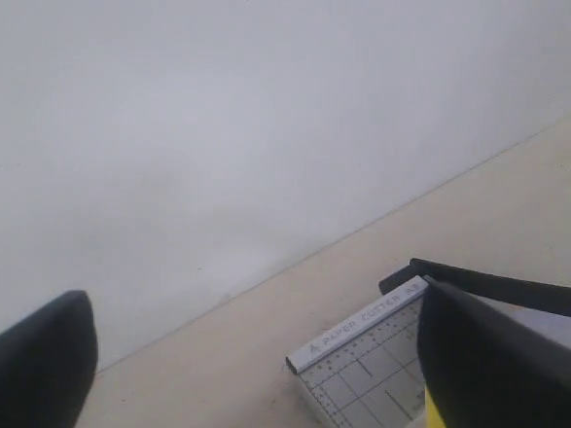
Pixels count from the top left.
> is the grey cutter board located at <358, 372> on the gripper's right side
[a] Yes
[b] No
[a] Yes
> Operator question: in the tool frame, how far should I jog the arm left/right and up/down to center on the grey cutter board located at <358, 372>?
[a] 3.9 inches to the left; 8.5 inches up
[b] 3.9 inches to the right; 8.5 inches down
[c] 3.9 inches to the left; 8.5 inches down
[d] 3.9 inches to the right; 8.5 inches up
[b] 3.9 inches to the right; 8.5 inches down
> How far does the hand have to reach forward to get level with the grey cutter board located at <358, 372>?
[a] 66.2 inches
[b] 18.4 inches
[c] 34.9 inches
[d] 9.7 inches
[d] 9.7 inches
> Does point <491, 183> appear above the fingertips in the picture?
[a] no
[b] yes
[b] yes
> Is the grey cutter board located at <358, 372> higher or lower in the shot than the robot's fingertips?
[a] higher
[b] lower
[b] lower
